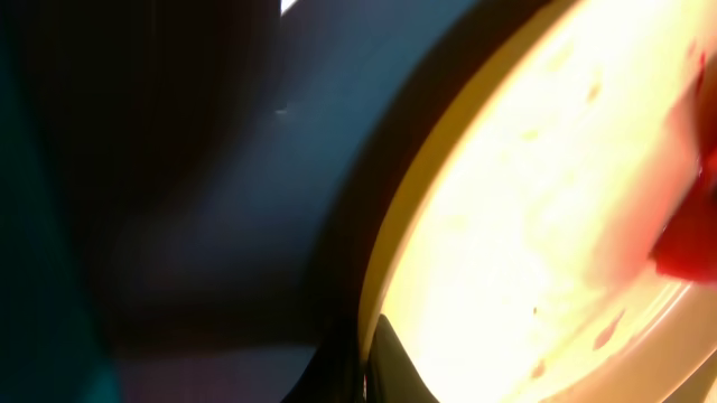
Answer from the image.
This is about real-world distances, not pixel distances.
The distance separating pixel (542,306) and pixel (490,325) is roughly 2 centimetres.
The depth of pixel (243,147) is 7 centimetres.
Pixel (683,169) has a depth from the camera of 13 centimetres.
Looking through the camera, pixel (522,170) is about 10 centimetres away.
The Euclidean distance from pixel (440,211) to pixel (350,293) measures 3 centimetres.
